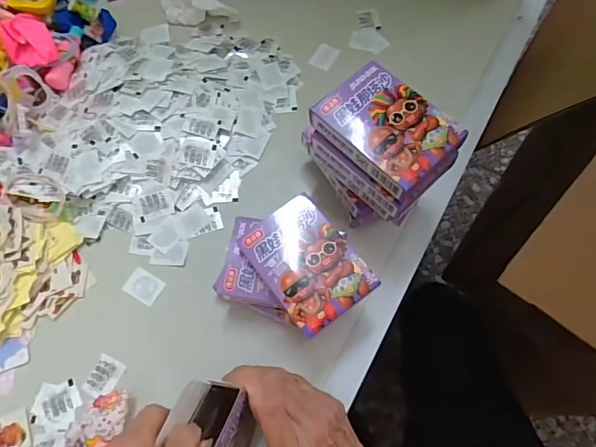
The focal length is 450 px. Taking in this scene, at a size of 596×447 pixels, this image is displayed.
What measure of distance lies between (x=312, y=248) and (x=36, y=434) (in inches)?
10.23

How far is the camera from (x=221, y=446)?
0.277 m

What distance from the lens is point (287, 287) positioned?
12.53 inches

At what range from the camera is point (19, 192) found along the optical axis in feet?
1.318

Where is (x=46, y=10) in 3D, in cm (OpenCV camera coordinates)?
(-26.4, -22.4, 46.8)

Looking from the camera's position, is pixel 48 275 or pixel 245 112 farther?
pixel 245 112

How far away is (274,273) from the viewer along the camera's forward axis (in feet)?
1.058

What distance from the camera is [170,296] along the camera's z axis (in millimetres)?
386

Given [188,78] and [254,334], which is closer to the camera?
[254,334]

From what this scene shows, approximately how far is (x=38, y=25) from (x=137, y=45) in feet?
0.290

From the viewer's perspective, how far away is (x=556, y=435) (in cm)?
91.8

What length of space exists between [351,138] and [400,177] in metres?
0.044

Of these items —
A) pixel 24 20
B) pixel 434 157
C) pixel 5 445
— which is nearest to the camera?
pixel 434 157

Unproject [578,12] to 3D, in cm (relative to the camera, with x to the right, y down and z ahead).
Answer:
(29.7, -22.4, 47.4)

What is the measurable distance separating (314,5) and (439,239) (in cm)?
71.2

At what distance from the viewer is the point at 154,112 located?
42.0 cm

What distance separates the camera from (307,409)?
30.1cm

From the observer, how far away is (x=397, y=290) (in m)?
0.386

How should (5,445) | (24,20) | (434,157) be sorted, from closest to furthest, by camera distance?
(434,157), (5,445), (24,20)

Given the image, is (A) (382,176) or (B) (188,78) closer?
(A) (382,176)

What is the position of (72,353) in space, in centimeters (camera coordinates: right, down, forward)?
(-18.6, 10.7, 36.8)

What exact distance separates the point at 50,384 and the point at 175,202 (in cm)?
18.1

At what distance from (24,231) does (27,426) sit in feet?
0.521
